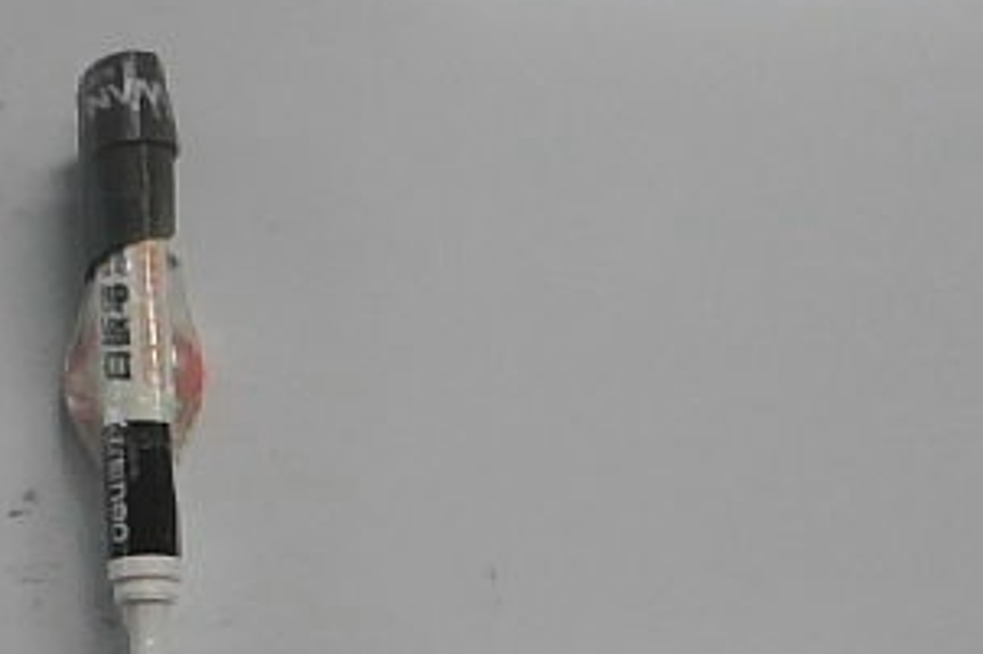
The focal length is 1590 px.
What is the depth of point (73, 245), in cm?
35.5
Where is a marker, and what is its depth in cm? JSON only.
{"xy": [135, 369], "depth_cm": 32.4}
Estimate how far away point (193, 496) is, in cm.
34.6
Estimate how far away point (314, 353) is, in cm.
35.4
